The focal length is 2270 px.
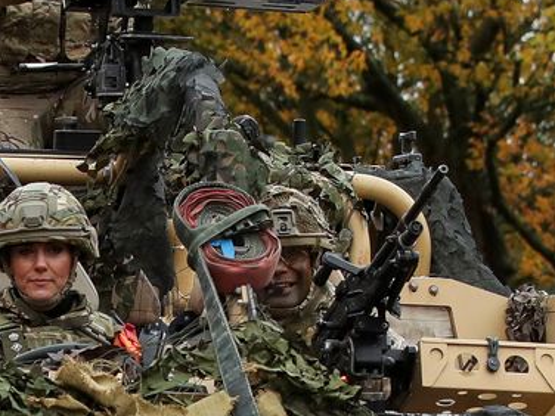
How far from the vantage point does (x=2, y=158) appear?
8277 millimetres

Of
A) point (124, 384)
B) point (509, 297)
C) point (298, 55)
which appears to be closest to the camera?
point (124, 384)

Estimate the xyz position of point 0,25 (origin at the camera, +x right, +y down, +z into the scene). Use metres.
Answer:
(-1.15, -0.76, 9.41)

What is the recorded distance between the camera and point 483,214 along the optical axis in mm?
25562

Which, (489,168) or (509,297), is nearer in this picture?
(509,297)

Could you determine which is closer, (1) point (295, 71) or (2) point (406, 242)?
(2) point (406, 242)

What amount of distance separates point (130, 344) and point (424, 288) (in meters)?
1.86

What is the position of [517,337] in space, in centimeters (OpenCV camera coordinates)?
(86, 47, 827)

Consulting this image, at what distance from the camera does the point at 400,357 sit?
698cm

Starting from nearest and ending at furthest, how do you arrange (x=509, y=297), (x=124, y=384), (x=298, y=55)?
(x=124, y=384)
(x=509, y=297)
(x=298, y=55)

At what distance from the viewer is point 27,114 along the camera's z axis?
9293 millimetres

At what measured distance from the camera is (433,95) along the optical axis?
87.1ft

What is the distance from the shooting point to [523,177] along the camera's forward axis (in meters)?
28.7

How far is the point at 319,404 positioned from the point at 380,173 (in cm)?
372

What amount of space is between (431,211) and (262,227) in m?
2.54

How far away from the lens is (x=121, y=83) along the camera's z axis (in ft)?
27.7

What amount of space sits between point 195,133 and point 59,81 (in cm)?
232

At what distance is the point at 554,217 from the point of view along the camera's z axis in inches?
1115

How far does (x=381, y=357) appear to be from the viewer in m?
6.43

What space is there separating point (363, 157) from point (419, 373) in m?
20.4

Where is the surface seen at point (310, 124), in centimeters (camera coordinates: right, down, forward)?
(39, -98, 2696)

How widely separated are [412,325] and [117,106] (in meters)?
1.32

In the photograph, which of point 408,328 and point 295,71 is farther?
point 295,71
